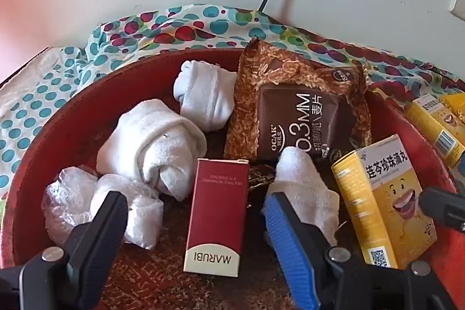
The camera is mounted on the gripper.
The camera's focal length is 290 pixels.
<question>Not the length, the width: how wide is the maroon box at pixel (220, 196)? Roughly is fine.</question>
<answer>0.03 metres</answer>
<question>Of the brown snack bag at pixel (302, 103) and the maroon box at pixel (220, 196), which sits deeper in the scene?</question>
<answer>the brown snack bag</answer>
